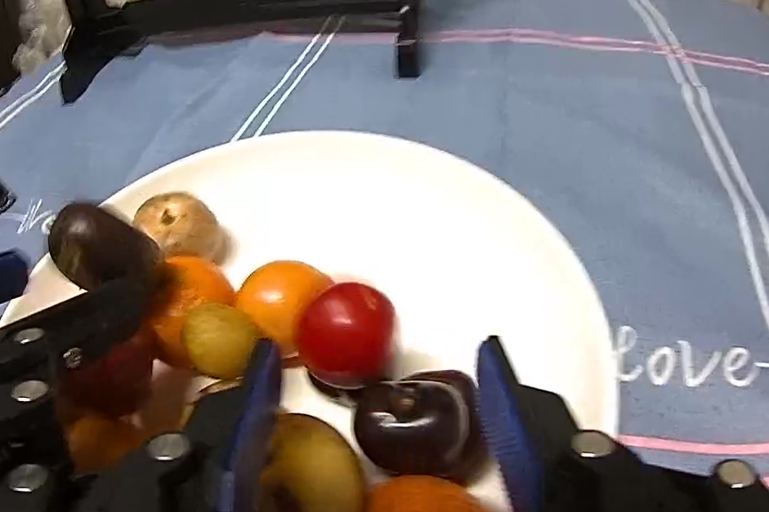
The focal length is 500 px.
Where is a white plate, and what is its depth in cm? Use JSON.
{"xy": [468, 262], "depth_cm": 21.3}
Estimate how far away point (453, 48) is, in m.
0.392
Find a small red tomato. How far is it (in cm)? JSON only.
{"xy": [346, 325], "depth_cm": 15.3}
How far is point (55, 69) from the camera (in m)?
0.458
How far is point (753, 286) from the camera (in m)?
0.190
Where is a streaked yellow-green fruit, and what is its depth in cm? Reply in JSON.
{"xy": [309, 487], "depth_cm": 10.4}
